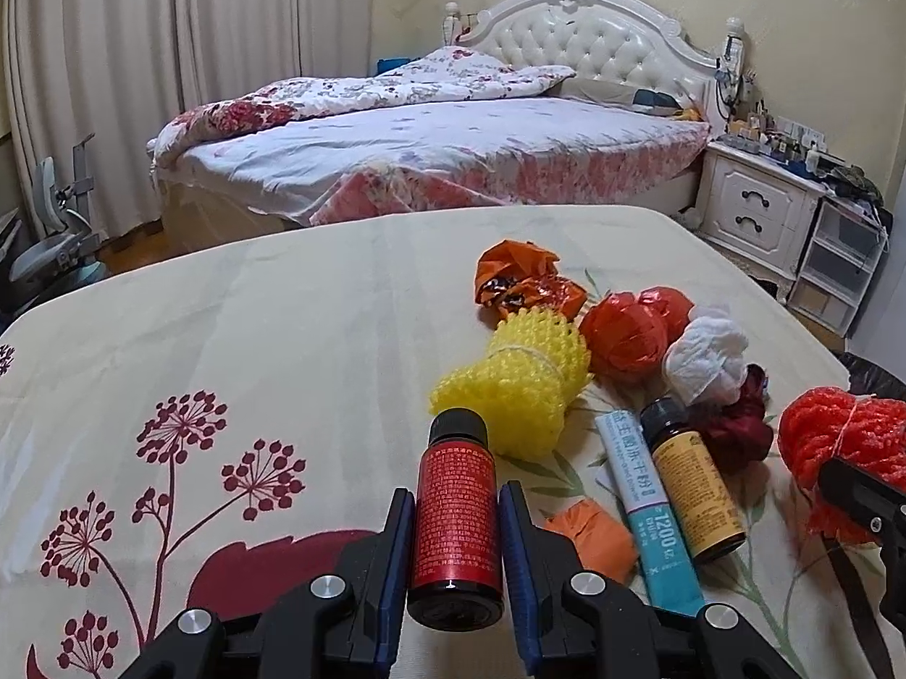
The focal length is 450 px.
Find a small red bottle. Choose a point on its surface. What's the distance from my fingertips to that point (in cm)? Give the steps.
Where the fingertips would meet: pixel (455, 507), depth ≈ 13.1 cm
Small red bottle: pixel (455, 583), depth ≈ 9.3 cm
Ahead = object depth - fingertip depth = 9.3 - 13.1 = -3.8 cm
Right of the fingertips ≈ 0.0 cm
Down from the fingertips ≈ 0.8 cm
Total distance = sqrt(ahead^2 + right^2 + down^2) = sqrt((-3.8)^2 + 0.0^2 + 0.8^2) = 3.9 cm
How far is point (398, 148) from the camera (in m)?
0.66
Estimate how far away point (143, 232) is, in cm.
214.1
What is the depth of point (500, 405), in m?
0.16
